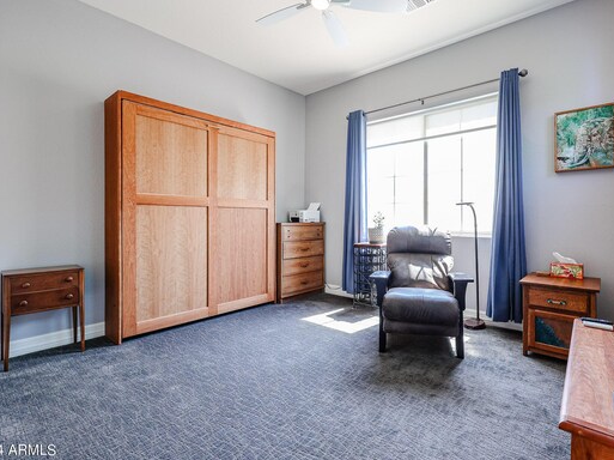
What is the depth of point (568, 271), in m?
2.572
